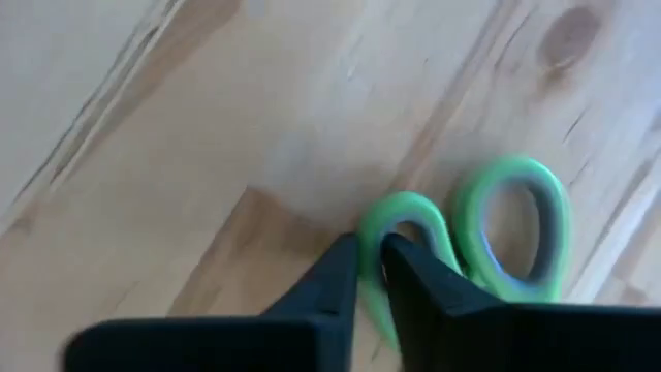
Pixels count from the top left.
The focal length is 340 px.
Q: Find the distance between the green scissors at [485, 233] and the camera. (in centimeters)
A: 10.2 centimetres
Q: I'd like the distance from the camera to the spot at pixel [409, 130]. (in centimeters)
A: 10.1 centimetres
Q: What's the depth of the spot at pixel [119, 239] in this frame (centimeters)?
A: 9.0 centimetres
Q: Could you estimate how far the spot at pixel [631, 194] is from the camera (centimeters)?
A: 11.5 centimetres
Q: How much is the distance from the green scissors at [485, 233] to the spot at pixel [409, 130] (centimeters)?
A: 3.9 centimetres
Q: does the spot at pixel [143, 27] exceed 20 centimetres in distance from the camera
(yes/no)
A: no
